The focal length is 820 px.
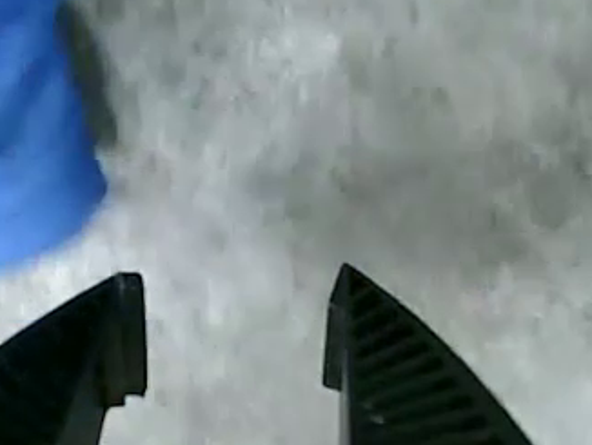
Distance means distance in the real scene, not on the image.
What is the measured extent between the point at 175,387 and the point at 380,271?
4.8 cm

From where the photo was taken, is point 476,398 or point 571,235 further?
point 571,235

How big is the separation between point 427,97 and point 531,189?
1.06 inches

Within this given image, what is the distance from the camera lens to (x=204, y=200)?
14.8 cm

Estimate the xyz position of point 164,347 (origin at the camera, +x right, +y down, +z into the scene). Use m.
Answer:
(-0.026, 0.025, 0.164)

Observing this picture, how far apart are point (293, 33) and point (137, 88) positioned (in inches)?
1.08

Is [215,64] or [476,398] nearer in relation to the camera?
[476,398]

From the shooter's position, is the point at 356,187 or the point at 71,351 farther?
the point at 356,187

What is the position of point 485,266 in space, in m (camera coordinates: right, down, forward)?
(0.035, 0.008, 0.161)

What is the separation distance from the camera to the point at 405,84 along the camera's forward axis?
0.460ft

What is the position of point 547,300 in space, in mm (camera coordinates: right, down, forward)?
(47, 14, 166)

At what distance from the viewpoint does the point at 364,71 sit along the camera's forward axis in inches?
5.44

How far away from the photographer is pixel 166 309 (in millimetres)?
159

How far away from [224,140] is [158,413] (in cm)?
6.4

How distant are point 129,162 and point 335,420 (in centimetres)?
7.2

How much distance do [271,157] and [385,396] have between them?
0.055m

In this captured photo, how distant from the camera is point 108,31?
129 mm

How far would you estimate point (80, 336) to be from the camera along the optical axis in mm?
113

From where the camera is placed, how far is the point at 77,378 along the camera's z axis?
103 millimetres

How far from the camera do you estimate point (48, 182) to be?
0.404ft

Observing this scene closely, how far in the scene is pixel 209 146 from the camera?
14.2cm
